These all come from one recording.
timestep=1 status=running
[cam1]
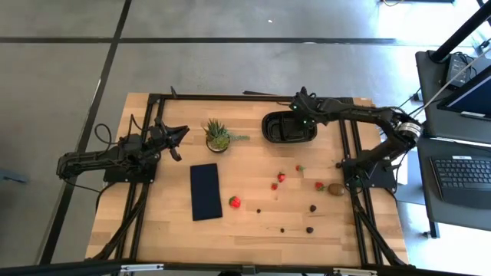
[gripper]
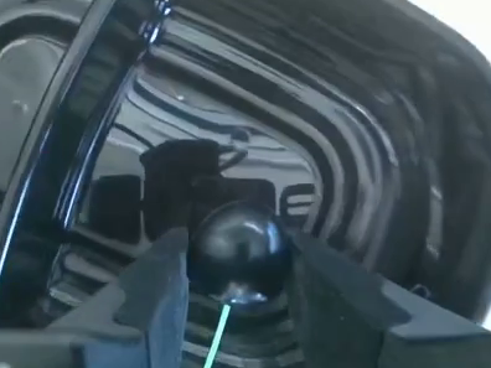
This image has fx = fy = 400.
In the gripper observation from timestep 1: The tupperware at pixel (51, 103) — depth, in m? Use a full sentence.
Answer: The tupperware at pixel (51, 103) sits 0.119m from the camera.
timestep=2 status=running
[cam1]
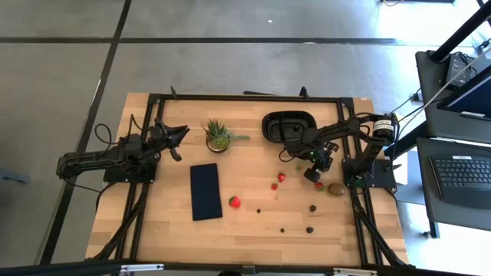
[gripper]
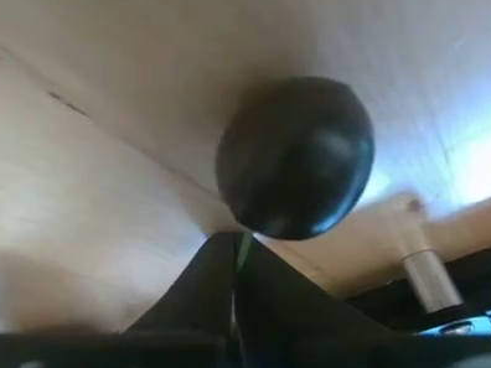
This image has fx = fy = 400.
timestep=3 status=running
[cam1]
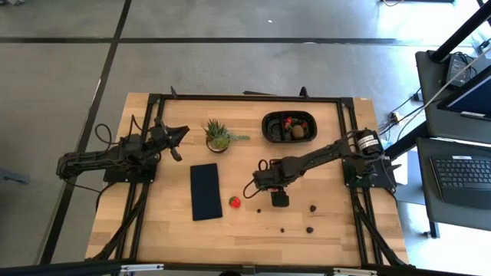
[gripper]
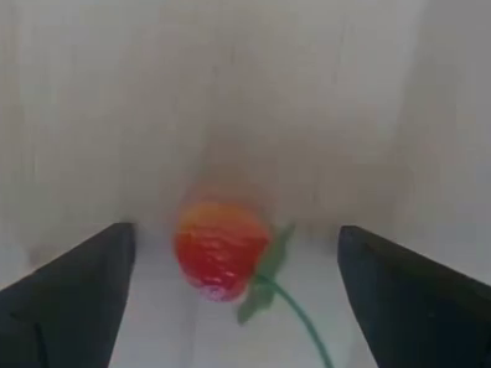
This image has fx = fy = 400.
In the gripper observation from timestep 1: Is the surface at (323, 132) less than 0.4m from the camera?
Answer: yes
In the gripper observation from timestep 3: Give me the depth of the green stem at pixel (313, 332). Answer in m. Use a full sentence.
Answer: The estimated depth of the green stem at pixel (313, 332) from the camera is 0.119m.
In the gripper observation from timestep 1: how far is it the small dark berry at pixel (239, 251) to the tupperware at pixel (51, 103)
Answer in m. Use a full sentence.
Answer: Going straight from the small dark berry at pixel (239, 251) to the tupperware at pixel (51, 103) covers 0.075m.
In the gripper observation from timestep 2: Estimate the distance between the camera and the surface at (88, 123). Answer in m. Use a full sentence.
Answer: Looking through the camera, the surface at (88, 123) is about 0.063m away.
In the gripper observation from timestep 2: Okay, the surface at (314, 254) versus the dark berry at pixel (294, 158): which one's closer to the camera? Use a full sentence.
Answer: Comparing how far the surface at (314, 254) and the dark berry at pixel (294, 158) are from the camera, the nearer is the dark berry at pixel (294, 158).
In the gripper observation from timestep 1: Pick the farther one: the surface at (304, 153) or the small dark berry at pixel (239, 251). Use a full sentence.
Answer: Checking the surface at (304, 153) against the small dark berry at pixel (239, 251), the farther from the camera turns out to be the surface at (304, 153).
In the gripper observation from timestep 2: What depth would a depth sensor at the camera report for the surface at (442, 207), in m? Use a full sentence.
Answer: The z-distance from the camera to the surface at (442, 207) is 0.118m.
